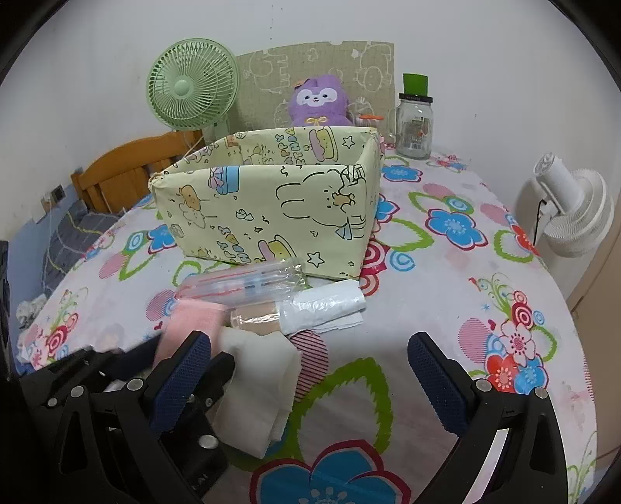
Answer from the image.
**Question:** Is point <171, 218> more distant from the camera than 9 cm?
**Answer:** Yes.

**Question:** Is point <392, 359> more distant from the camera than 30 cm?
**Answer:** No.

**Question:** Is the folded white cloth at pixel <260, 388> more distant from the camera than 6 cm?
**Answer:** Yes.

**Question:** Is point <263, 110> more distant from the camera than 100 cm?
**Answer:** No.

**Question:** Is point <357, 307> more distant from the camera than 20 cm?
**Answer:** No.

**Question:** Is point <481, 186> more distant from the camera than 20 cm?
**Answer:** Yes.

